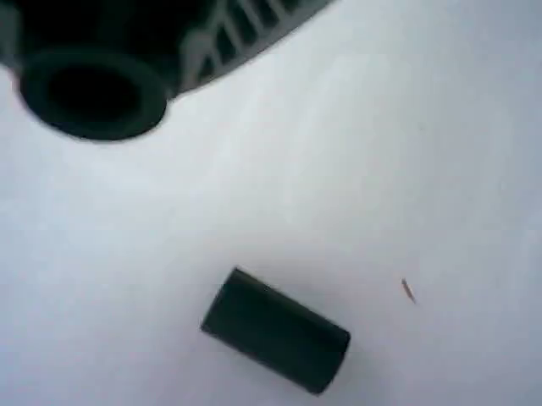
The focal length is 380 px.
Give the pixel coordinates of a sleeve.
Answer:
(94, 92)

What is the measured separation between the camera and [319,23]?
0.242 metres
